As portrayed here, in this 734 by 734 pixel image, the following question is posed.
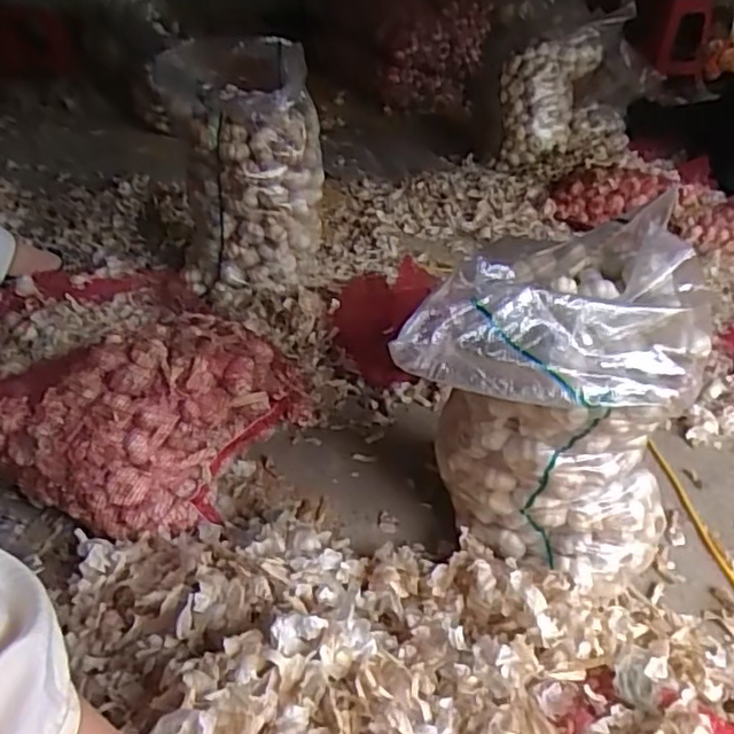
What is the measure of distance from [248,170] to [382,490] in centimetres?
62.1

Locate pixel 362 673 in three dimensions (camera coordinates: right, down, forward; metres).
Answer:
(-0.004, 0.334, 0.764)

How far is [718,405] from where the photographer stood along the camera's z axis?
1357 mm

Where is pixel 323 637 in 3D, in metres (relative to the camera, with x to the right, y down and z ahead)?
(-0.047, 0.297, 0.772)

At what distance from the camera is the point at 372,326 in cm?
138.6

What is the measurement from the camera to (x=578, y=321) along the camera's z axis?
0.723 meters

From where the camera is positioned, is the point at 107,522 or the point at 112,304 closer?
the point at 107,522

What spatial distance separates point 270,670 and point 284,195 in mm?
886

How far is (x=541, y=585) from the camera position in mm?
907

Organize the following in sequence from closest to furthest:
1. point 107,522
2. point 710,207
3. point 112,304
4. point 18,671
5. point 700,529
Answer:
1. point 18,671
2. point 107,522
3. point 700,529
4. point 112,304
5. point 710,207

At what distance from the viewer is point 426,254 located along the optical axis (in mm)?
1773

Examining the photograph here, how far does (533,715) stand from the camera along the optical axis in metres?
0.766

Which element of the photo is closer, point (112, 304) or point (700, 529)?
point (700, 529)

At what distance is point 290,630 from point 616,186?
164.1 cm

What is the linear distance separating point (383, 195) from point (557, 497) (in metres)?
1.301

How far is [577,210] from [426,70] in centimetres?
88.8

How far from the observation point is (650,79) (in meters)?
2.272

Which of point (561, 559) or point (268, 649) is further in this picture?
point (561, 559)

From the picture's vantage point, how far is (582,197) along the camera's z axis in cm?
198.9

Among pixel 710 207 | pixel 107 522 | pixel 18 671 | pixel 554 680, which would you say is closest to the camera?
pixel 18 671

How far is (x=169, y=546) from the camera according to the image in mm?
968

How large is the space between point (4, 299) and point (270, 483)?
1.934 feet

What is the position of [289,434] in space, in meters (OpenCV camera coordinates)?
(-0.132, 0.114, 1.197)
